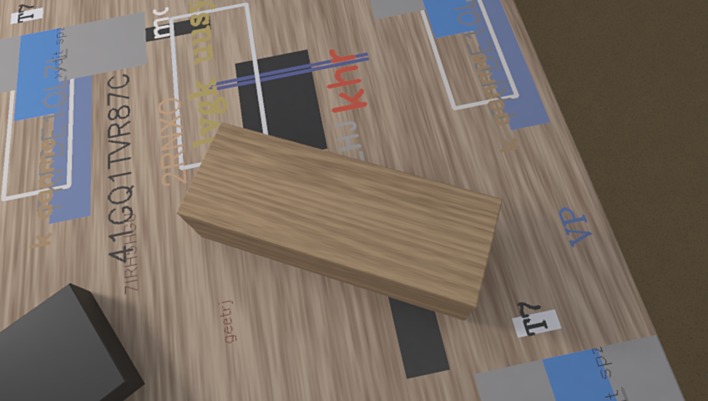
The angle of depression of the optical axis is 67°.
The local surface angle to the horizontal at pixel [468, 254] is 0°.
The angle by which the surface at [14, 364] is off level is 0°.
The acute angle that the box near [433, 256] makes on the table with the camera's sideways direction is 19°.
